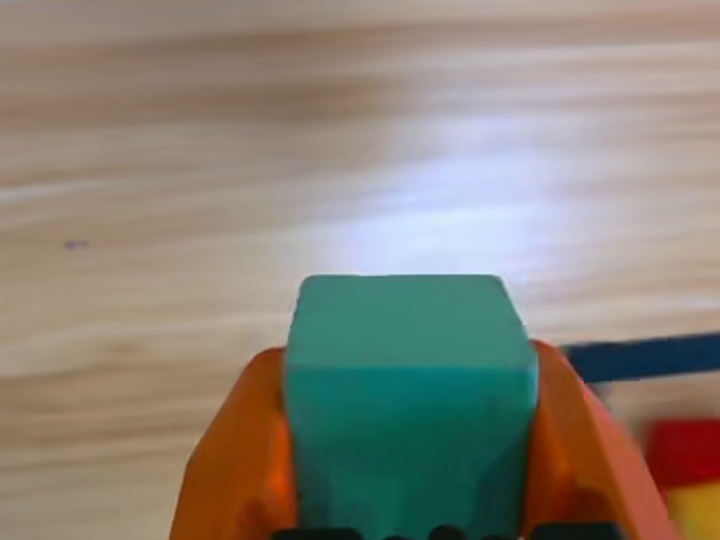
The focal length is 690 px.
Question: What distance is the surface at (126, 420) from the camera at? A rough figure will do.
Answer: Somewhere near 30 cm.

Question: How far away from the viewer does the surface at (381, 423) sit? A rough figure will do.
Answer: Around 11 cm.

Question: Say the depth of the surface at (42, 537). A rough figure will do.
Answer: Somewhere near 32 cm.

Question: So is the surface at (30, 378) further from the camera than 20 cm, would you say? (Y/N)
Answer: Y.

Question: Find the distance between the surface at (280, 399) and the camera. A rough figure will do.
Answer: The surface at (280, 399) sits about 12 cm away.

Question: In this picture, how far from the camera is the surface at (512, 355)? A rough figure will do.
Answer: It's 11 cm away.

